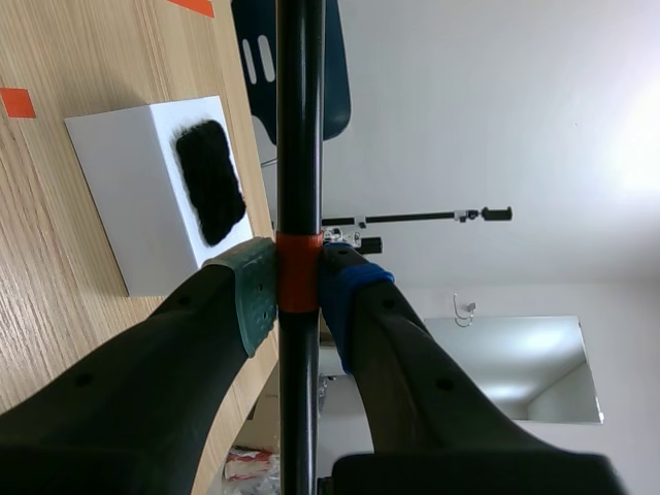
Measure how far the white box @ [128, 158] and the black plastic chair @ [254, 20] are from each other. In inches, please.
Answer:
approximately 30.9 in
